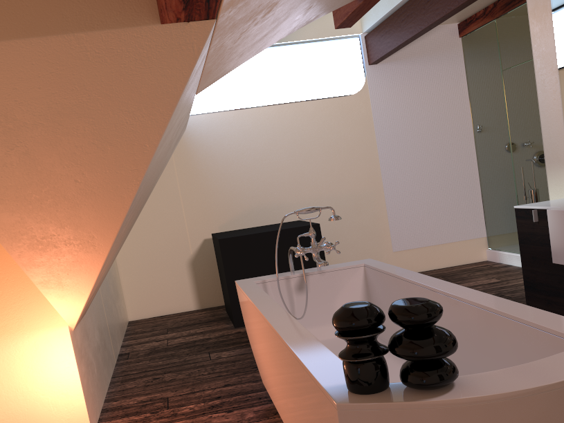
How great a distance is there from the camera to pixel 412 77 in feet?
21.4

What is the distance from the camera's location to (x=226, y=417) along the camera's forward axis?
313cm

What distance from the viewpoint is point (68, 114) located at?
1.61 meters

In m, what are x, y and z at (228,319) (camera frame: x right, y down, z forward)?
(-0.48, 0.98, 5.48)

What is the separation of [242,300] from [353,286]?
0.63 metres

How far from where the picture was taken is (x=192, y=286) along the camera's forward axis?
20.1 ft

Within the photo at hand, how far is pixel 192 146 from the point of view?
6.09 m

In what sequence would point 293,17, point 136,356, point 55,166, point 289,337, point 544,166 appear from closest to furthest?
point 55,166 < point 289,337 < point 293,17 < point 136,356 < point 544,166

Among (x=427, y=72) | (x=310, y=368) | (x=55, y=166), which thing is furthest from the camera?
(x=427, y=72)

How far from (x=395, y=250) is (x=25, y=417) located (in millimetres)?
4336

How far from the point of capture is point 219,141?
6141 millimetres

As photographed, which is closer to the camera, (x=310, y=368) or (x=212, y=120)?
(x=310, y=368)

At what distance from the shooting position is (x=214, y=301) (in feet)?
20.3

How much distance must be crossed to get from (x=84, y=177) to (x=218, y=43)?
576mm

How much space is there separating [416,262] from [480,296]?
4.39m

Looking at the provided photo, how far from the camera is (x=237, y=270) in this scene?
16.7ft

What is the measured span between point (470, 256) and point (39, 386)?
491 centimetres

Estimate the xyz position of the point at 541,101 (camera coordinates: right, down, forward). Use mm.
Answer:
(1522, -644, 3707)

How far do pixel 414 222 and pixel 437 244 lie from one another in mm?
360

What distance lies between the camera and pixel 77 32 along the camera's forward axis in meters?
1.38

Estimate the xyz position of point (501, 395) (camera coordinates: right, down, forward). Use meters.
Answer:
(0.47, 0.40, 1.31)

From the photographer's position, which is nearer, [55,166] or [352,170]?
[55,166]

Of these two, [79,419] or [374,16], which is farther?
[374,16]
